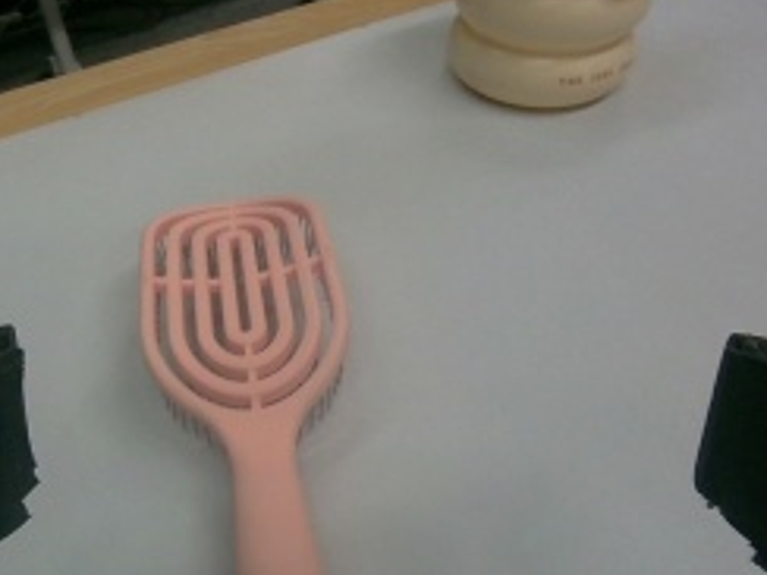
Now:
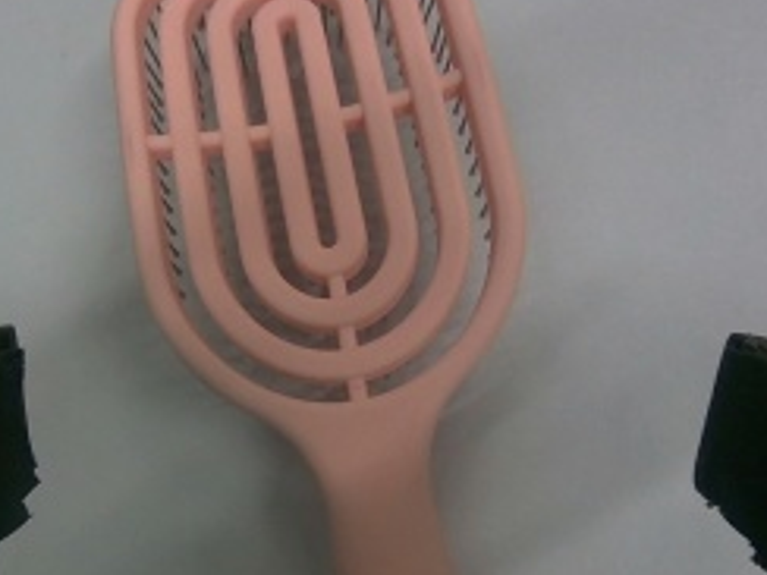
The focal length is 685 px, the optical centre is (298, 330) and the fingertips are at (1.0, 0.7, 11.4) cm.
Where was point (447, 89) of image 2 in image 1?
[313, 264]
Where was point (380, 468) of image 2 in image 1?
[267, 447]
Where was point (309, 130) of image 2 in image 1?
[240, 283]
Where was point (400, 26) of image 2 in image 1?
[291, 239]
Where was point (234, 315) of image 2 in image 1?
[191, 361]
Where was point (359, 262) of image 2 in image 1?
[261, 341]
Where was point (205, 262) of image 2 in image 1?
[178, 336]
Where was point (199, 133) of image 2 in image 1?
[182, 279]
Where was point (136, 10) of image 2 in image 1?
[155, 231]
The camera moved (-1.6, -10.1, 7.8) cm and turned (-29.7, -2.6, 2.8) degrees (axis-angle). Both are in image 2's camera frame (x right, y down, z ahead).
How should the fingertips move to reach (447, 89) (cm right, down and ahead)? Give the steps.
Match in image 1: (313, 264)
Lens distortion: small
Corrected for the turn = (313, 264) rotated by (29.7, 2.6, -2.8) degrees = (337, -156)
Disparity in y = -156 - 89 = -245 px
Pixels from centre = -156 - 330 = -486 px
Depth = (focal length * move down - pixels from centre * move ahead) / disparity = (685 * (-10.1) - (-486) * 7.8) / (-245) = (-6918.5 - (-3790.8)) / (-245) = -3127.7 / (-245) = 12.8 cm
Right of the camera = (x - centre x) * depth / focal length = (447 - 298) * 12.8 / 685 = 2.8 cm
Down from the camera = (y - centre y) * depth / focal length = (89 - 330) * 12.8 / 685 = -4.5 cm
Offset = (right, down, depth) - fingertips = (2.8, -4.5, 12.8) - (1.0, 0.7, 11.4) = (1.8, -5.2, 1.4) cm
Would closing now pinch that exact spot? no
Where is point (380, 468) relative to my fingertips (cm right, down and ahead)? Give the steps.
Match in image 1: (267, 447)
Lens distortion: small
Corrected for the turn = (267, 447) rotated by (29.7, 2.6, -2.8) degrees = (295, 81)
Disparity in y = 81 - 468 = -387 px
Pixels from centre = 81 - 330 = -249 px
Depth = (focal length * move down - pixels from centre * move ahead) / disparity = (685 * (-10.1) - (-249) * 7.8) / (-387) = (-6918.5 - (-1942.2)) / (-387) = -4976.3 / (-387) = 12.9 cm
Right of the camera = (x - centre x) * depth / focal length = (380 - 298) * 12.9 / 685 = 1.5 cm
Down from the camera = (y - centre y) * depth / focal length = (468 - 330) * 12.9 / 685 = 2.6 cm
Offset = (right, down, depth) - fingertips = (1.5, 2.6, 12.9) - (1.0, 0.7, 11.4) = (0.5, 1.9, 1.5) cm
Would closing now pinch that exact spot? no
